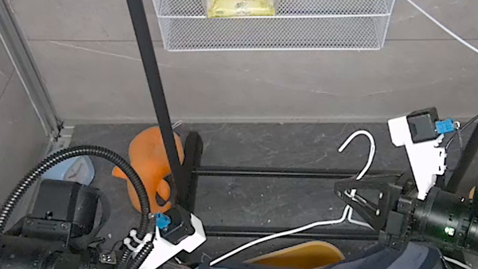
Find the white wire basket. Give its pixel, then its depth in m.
(226, 4), 0.879 m
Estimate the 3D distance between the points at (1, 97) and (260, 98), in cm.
57.0
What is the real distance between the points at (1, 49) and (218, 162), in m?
0.53
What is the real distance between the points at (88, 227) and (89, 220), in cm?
0.8
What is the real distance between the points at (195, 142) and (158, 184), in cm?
14.2
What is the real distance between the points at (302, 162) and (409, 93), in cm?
31.5
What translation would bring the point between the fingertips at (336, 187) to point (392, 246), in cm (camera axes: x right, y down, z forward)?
5.0, 6.0, -7.1
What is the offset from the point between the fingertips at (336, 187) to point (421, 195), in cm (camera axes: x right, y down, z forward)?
8.2, 0.6, -6.7
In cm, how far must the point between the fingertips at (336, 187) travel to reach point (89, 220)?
28.8
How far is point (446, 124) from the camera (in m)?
0.51
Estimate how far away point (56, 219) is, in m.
0.51
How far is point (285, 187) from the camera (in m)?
1.11
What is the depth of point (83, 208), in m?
0.54
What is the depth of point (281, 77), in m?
1.17
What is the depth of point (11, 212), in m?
0.44
